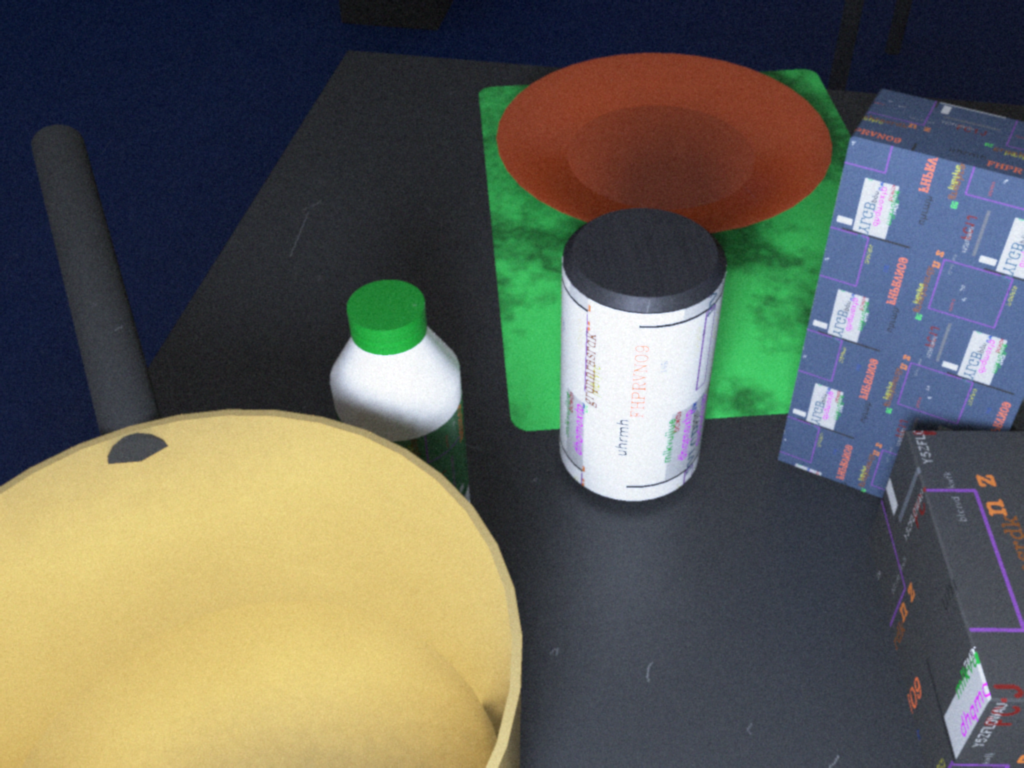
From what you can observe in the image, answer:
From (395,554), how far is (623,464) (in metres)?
0.116

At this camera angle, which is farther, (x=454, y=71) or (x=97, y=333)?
(x=454, y=71)

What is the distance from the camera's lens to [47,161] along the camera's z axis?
1.519 ft

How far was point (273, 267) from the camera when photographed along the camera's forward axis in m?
0.634

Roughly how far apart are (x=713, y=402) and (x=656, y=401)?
0.103 m

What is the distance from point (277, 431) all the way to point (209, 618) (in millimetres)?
113

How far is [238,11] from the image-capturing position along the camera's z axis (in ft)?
7.281

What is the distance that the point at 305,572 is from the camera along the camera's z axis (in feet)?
1.483

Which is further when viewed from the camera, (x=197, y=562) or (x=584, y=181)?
(x=584, y=181)

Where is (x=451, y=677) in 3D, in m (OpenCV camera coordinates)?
(-0.024, 0.117, 0.439)

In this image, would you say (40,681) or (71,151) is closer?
(40,681)

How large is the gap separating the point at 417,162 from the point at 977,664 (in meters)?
0.470

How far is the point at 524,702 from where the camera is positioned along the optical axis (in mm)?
435

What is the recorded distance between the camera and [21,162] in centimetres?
184.4

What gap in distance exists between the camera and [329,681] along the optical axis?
0.439 metres

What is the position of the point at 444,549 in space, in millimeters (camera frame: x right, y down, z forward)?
(-24, 59, 390)

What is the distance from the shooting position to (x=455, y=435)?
457mm
